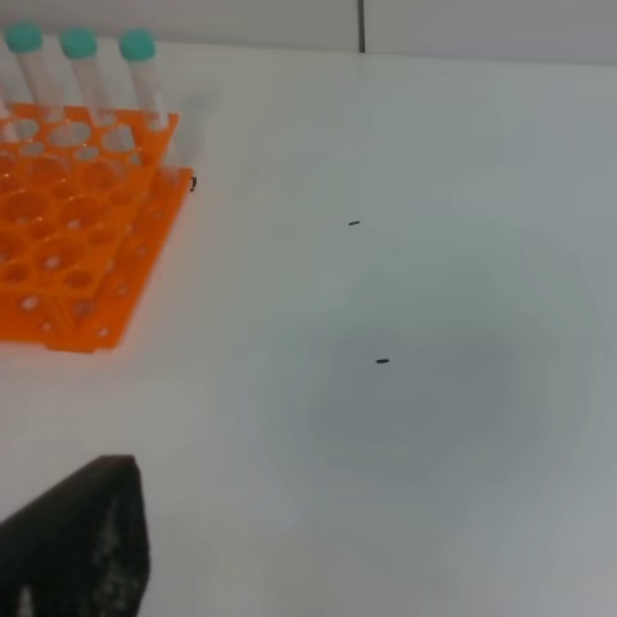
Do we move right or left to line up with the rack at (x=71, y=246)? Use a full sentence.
In this image, the rack at (x=71, y=246) sits on the gripper's left.
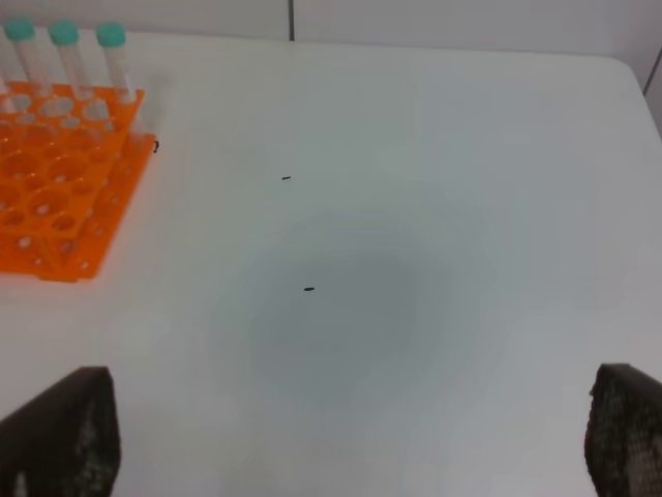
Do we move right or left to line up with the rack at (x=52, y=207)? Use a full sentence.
In this image, the rack at (x=52, y=207) sits on the gripper's left.
